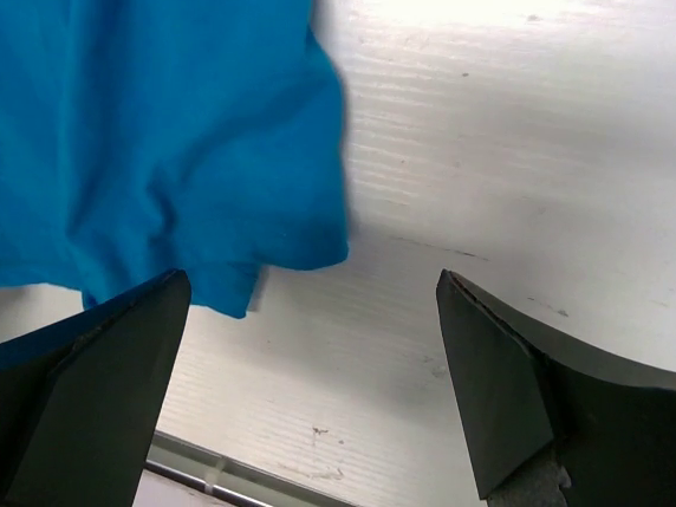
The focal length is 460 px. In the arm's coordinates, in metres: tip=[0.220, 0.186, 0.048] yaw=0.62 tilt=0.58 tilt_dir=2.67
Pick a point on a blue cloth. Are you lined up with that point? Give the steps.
Blue cloth: at (149, 96)
Going straight down, the gripper lands at: (341, 244)
Gap right in the image ≈ -0.075 m
Gap up in the image ≈ 0.053 m
Image right, in the arm's axes = (cos(yaw), sin(yaw)) = (cos(0.62), sin(0.62)) = (0.814, 0.581)
Image up, in the arm's axes = (-sin(yaw), cos(yaw)) = (-0.581, 0.814)
Move = gap right × image right + gap up × image up = -0.075 × (0.814, 0.581) + 0.053 × (-0.581, 0.814) = (-0.092, 0.000) m
Target = tip + move = (0.220, 0.186) + (-0.092, 0.000) = (0.128, 0.186) m
Distance to move = √((-0.092)² + 0.000²) = 0.092 m
Lined up (within 0.02 m)? 0.092 ≥ 0.02, so no
